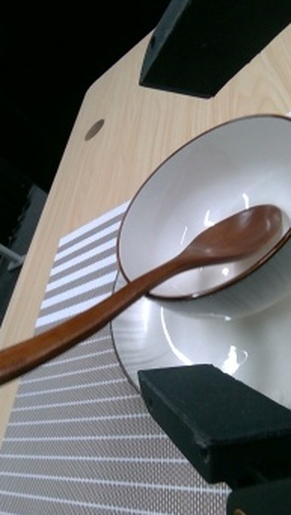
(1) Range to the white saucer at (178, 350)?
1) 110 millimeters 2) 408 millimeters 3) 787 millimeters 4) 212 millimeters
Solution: 4)
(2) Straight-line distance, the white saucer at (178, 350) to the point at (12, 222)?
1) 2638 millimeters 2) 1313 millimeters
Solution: 1)
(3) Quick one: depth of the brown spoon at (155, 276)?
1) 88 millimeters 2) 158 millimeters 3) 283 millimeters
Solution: 2)
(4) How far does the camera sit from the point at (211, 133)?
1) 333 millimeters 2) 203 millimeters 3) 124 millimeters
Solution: 2)
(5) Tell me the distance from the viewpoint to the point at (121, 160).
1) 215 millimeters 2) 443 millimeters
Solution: 2)
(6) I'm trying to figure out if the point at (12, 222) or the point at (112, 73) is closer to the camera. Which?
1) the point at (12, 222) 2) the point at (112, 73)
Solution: 2)
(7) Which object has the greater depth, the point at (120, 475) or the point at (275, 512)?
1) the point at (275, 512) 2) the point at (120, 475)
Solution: 2)
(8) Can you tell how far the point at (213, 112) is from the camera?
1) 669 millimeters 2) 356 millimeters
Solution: 2)
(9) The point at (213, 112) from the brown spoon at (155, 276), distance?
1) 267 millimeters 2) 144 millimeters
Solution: 1)
